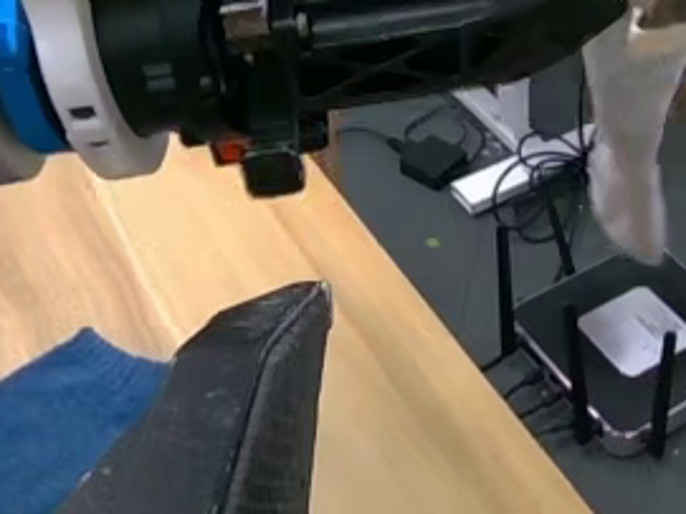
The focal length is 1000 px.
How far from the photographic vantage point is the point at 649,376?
1083 millimetres

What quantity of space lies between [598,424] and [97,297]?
0.721 m

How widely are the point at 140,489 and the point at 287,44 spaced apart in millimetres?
159

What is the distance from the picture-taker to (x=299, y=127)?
23.6cm

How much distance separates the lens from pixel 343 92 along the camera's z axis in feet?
0.743

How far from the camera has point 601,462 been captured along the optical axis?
3.483 feet

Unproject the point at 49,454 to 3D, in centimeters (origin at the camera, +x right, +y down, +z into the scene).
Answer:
(-11.1, 7.5, 40.1)

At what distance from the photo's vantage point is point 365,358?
0.418m

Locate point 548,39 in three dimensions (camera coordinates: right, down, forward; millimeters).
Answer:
(46, -49, 215)

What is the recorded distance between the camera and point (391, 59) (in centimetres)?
21.7

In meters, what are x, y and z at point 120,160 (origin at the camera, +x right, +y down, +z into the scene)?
(-0.053, -0.023, 0.244)

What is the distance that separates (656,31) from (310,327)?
0.164 meters

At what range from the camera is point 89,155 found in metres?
0.244

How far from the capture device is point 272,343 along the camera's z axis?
0.085 meters

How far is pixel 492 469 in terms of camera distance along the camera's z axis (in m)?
0.371

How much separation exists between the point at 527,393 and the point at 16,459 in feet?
2.646

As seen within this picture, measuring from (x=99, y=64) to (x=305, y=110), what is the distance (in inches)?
1.83
